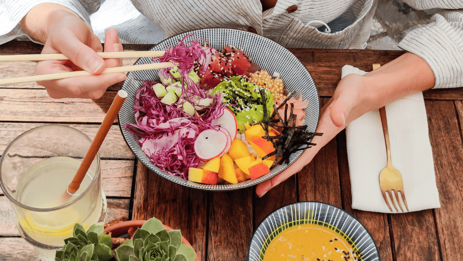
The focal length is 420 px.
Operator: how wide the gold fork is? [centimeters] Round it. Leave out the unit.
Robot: 2
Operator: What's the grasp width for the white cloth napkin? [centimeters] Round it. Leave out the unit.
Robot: 11
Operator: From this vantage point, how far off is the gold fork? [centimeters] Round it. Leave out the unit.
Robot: 56
